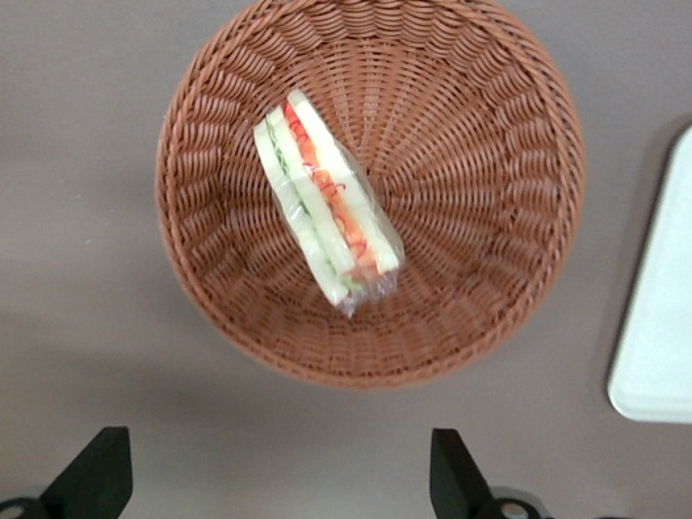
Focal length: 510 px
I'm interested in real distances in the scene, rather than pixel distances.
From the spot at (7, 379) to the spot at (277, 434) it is 25.8 centimetres.
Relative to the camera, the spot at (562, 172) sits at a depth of 34.4 centimetres.
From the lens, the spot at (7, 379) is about 45.6 centimetres away.
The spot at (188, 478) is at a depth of 49.5 centimetres.
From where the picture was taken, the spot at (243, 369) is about 45.6 centimetres away.
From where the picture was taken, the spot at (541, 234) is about 36.9 centimetres away.
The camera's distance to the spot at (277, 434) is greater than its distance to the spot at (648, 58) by 10.1 centimetres.
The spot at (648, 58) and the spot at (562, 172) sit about 11.8 centimetres from each other.
